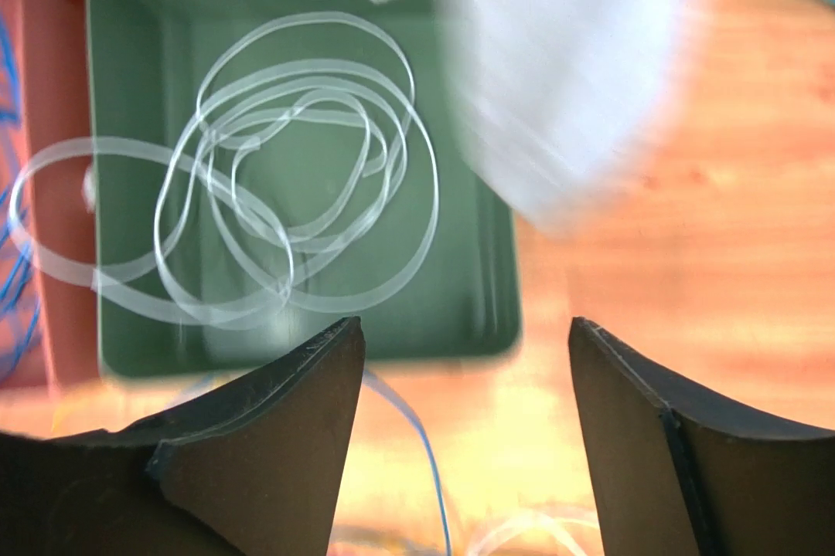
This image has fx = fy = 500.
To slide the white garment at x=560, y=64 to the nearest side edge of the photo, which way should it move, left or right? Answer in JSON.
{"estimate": "right"}
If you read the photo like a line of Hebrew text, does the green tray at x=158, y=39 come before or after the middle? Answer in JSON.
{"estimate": "after"}
